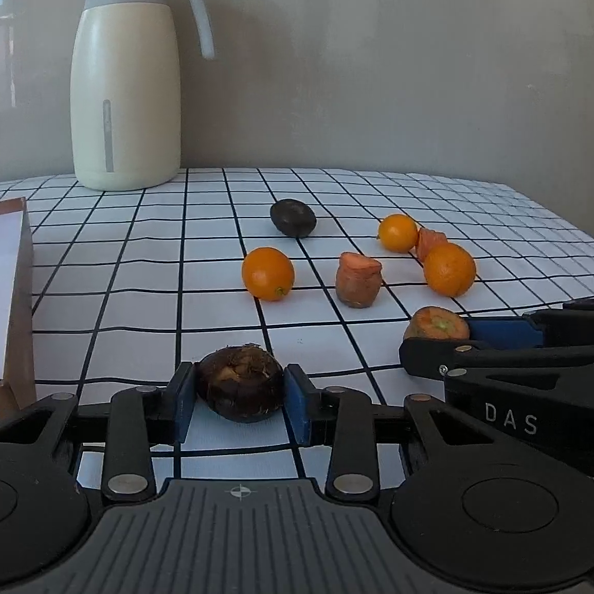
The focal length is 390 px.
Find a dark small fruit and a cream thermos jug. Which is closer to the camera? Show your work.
Dark small fruit: pixel (293, 219), depth ≈ 30.6 cm
Cream thermos jug: pixel (125, 77), depth ≈ 35.0 cm
Depths: 30.6 < 35.0
Closer to the camera: dark small fruit
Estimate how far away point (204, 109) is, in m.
0.482
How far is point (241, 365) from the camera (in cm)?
14.5
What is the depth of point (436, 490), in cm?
5.5
